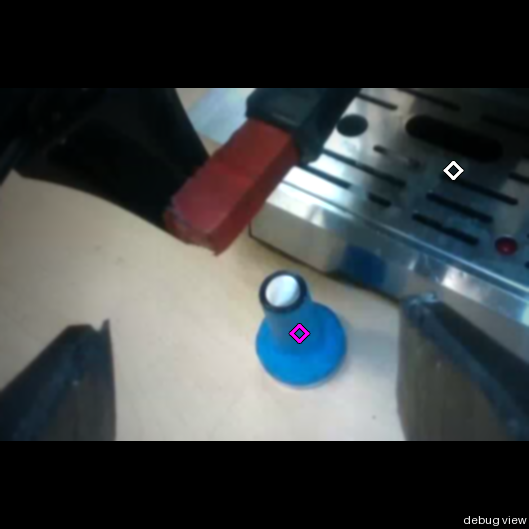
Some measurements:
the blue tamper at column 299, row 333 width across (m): 0.05
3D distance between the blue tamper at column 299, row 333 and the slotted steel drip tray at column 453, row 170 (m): 0.12
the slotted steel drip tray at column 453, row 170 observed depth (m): 0.38
